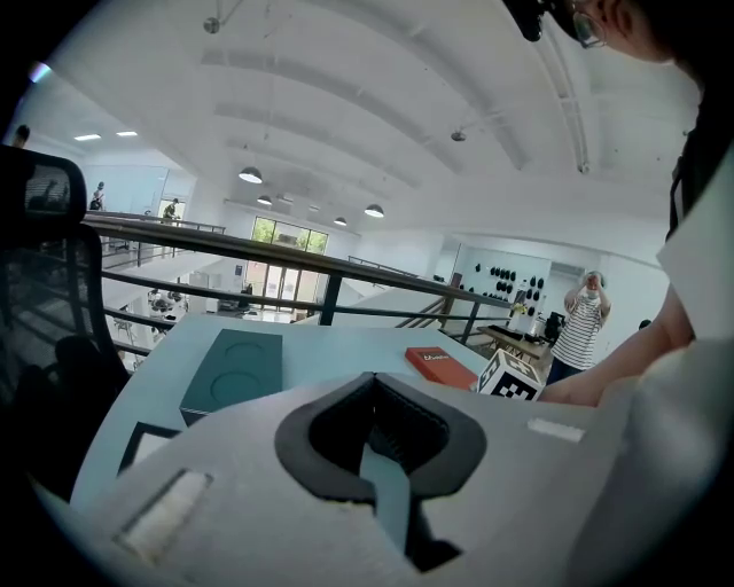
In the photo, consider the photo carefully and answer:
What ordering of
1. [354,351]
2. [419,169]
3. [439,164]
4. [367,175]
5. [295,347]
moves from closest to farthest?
[295,347]
[354,351]
[439,164]
[419,169]
[367,175]

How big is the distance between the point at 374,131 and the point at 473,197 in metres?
2.67

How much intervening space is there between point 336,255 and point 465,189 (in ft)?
16.09

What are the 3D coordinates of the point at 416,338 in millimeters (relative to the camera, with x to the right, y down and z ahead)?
(235, 251, 824)

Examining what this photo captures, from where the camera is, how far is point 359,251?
7079 millimetres

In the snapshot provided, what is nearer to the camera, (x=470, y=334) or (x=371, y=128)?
(x=470, y=334)

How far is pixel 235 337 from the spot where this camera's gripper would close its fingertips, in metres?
0.39

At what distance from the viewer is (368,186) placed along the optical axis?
16.838 feet

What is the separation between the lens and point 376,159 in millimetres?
3868

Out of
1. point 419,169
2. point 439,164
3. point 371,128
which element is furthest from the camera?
point 419,169

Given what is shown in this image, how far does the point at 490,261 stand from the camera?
444.7cm

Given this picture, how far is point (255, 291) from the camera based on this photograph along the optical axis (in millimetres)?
6468

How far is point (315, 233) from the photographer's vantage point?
21.291 ft

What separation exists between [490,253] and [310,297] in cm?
658.5

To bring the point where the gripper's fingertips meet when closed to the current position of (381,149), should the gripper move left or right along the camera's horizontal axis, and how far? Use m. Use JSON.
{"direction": "right", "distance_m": 0.272}

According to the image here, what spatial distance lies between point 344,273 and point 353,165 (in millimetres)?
4834

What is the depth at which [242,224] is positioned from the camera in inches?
217.01

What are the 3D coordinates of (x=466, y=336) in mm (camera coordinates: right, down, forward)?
(952, 475, 1543)

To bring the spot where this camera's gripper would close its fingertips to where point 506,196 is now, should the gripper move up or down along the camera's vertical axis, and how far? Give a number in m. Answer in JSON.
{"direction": "up", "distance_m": 1.976}

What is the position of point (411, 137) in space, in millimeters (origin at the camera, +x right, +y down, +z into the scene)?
(847, -3091, 2804)

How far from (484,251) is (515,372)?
18.599ft

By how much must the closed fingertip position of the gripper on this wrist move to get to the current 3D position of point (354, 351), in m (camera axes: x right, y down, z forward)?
(-0.057, 0.160, 0.454)

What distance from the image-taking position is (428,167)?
3688 millimetres

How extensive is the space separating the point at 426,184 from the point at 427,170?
24.78 inches

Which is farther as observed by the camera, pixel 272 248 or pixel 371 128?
pixel 371 128

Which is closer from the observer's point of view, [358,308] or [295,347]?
[295,347]

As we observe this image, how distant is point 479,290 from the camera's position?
459.7 centimetres
